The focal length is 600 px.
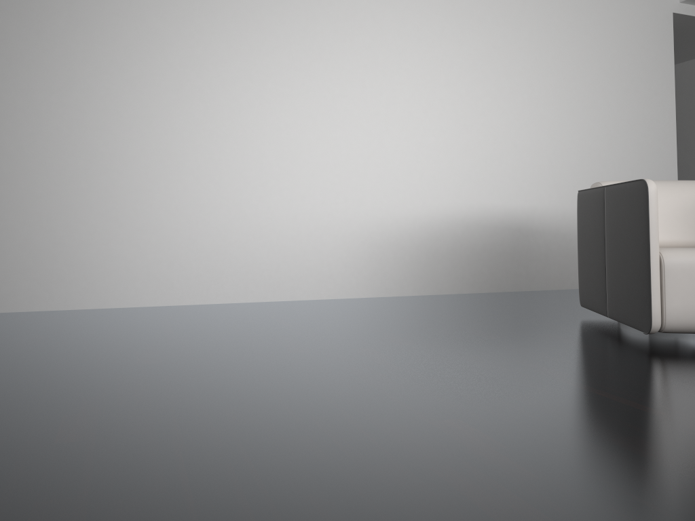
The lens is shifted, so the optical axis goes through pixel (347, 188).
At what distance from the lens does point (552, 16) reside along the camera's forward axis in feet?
15.0

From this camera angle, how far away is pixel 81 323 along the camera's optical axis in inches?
112

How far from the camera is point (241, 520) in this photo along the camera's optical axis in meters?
0.95

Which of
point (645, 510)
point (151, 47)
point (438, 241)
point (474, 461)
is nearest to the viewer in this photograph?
point (645, 510)

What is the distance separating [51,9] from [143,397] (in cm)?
256

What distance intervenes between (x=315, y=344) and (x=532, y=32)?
10.4 ft

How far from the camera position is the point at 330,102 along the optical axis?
3.88 meters

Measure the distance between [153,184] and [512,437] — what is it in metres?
2.67

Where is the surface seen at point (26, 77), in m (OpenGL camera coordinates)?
(-1.76, 0.61, -3.26)

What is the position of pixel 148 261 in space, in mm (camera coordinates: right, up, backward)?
(-1144, -418, -3433)

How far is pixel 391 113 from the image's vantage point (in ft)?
13.2

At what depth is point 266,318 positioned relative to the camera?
9.86 ft

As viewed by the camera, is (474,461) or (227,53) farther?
(227,53)

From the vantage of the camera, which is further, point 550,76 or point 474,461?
point 550,76

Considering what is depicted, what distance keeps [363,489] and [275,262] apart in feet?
8.78

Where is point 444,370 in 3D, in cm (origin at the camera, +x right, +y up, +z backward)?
(31, -59, -193)

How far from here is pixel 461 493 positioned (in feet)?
3.43

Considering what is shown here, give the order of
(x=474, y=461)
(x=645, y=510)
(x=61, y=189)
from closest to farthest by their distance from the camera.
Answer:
(x=645, y=510)
(x=474, y=461)
(x=61, y=189)

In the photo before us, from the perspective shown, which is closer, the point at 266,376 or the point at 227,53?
the point at 266,376

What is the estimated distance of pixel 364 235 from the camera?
12.8 ft

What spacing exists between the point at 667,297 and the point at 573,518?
161 centimetres

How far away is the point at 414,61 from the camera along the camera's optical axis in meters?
4.12

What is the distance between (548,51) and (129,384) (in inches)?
152
